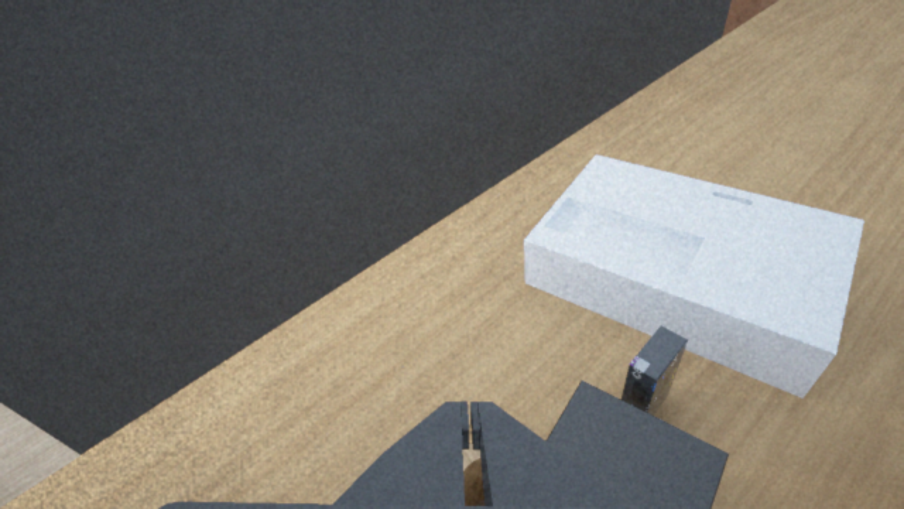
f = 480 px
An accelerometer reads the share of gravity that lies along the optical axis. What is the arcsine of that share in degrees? 43
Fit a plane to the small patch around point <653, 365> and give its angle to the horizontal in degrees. 1
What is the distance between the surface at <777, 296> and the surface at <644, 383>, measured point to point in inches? 5
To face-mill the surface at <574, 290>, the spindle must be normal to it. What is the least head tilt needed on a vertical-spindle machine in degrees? 90
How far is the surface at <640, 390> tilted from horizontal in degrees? 90
